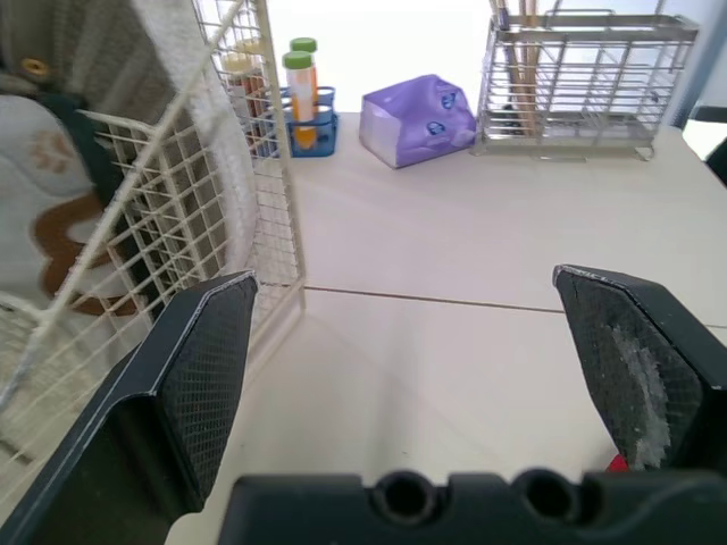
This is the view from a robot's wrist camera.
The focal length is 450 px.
how far away is point (348, 134) from the camera in this shot
In inches, please.
Answer: Measured from the camera, point (348, 134) is 24.1 inches away.
how far away is point (620, 134) from the camera in this shot
In inches, please.
Answer: Measured from the camera, point (620, 134) is 21.1 inches away.
how far away is point (107, 91) from the camera in this shot
In inches, please.
Answer: Measured from the camera, point (107, 91) is 8.2 inches away.
how far away is point (398, 310) from the camera in this shot
In inches, please.
Answer: Measured from the camera, point (398, 310) is 14.0 inches away.
how far away is the purple packet located at (415, 114) from the camera in this shot
In inches, please.
Answer: Measured from the camera, the purple packet located at (415, 114) is 20.2 inches away.
how far away is point (358, 409) from the camera in this shot
In inches, please.
Answer: Measured from the camera, point (358, 409) is 11.3 inches away.
